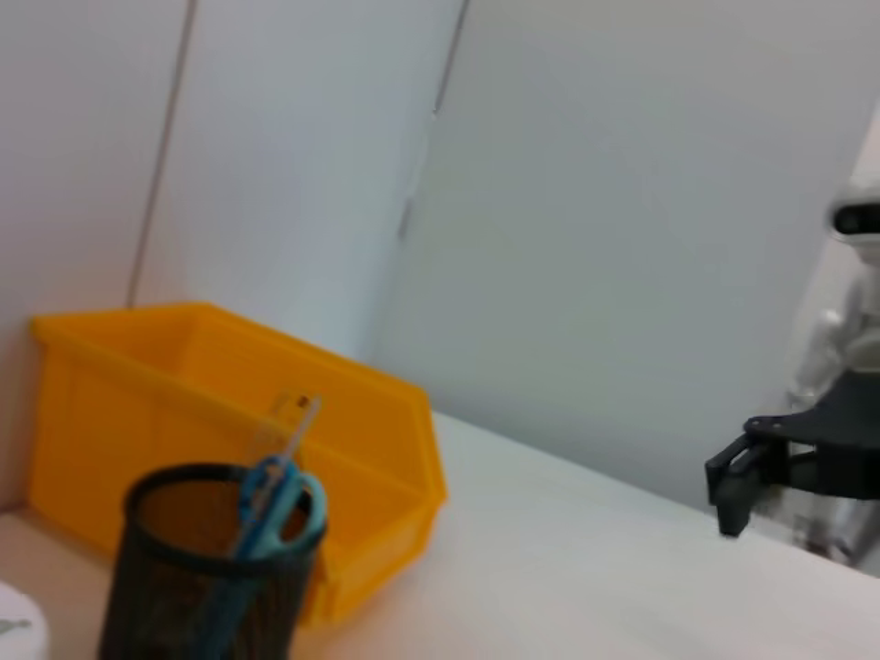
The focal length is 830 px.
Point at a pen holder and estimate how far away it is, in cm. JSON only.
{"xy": [208, 579], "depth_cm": 31.2}
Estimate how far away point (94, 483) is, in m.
0.464
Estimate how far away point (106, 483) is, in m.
0.459
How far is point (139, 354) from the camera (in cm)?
53.3
